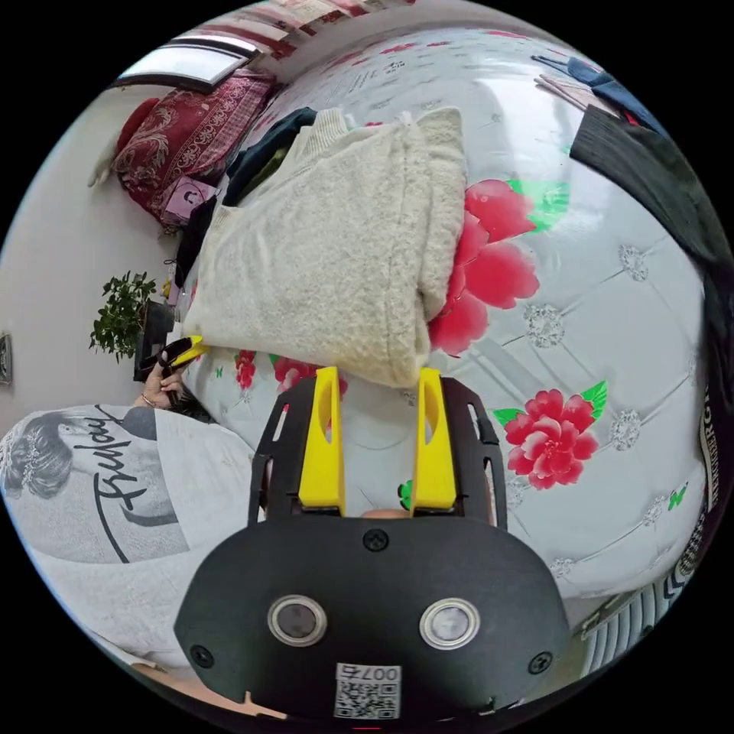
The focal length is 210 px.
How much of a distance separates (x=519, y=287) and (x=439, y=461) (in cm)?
14.1

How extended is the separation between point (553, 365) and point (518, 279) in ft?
0.224

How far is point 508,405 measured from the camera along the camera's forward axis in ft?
0.451

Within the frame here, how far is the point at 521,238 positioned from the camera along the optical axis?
4.82 inches

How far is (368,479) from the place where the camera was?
0.675 feet

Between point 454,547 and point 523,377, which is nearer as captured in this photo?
point 454,547

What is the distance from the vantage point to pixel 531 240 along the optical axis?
0.389 ft

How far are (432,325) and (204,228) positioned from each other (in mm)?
897

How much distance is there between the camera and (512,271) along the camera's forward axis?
0.427 feet

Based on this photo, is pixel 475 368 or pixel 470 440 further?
pixel 475 368

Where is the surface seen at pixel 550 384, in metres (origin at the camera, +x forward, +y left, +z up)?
(0.120, -0.128, -0.006)

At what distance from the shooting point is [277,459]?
71 millimetres

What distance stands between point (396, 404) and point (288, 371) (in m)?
0.154

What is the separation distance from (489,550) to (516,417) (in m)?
0.123

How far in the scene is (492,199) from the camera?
0.129m

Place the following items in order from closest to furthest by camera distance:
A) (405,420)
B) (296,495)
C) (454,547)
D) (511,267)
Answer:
(454,547) < (296,495) < (511,267) < (405,420)

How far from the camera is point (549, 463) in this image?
0.119m

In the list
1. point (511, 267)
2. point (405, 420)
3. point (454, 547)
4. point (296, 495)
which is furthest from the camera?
point (405, 420)

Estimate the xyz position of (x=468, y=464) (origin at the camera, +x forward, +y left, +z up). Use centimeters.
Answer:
(6.7, -3.5, -3.1)

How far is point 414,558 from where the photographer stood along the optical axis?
40mm

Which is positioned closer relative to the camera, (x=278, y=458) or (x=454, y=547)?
(x=454, y=547)

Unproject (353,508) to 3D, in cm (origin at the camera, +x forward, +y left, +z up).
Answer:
(21.6, 1.9, -14.9)

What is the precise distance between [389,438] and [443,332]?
10.5 cm
